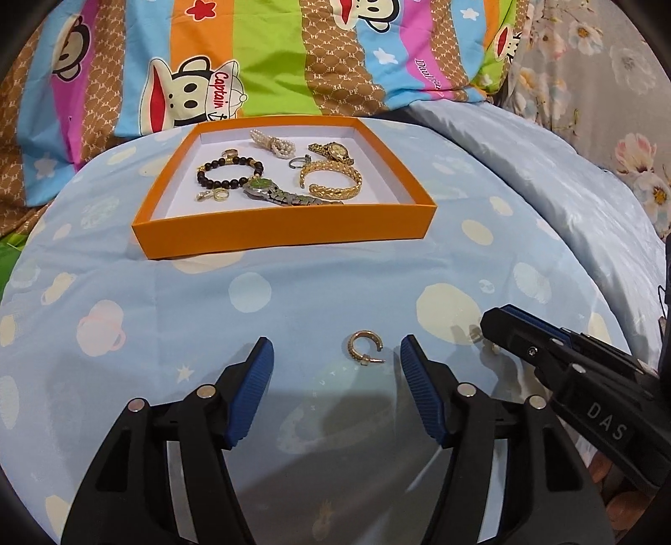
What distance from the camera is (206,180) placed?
0.20 metres

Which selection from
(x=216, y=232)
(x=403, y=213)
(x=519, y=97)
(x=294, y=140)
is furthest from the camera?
(x=519, y=97)

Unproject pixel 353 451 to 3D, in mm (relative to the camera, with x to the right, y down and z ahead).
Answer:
(8, 79, 94)

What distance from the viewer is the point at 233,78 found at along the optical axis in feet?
1.19

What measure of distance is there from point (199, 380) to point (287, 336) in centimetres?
5.1

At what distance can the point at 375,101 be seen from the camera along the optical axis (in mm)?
424

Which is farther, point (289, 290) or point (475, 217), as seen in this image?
point (475, 217)

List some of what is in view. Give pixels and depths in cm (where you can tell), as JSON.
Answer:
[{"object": "dark bead bracelet", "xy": [229, 172]}, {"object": "pale blue quilt", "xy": [566, 176]}, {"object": "gold bangle", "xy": [331, 180]}, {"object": "colourful cartoon-monkey pillow", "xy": [218, 59]}, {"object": "orange tray", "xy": [285, 233], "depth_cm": 15.9}, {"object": "gold hoop earring", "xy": [366, 348]}]

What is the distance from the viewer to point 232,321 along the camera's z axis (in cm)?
12.9

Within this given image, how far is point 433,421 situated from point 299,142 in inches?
12.02

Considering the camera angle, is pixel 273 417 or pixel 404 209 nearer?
pixel 273 417

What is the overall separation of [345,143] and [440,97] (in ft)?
1.36

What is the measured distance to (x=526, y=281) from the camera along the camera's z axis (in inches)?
7.02

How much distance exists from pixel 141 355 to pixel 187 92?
0.46m

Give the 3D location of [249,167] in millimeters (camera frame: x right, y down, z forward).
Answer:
(-85, -103, 232)

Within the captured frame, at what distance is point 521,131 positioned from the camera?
1.703ft

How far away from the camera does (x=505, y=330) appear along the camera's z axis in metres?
0.12

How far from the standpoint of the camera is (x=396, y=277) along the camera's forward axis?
6.40 inches
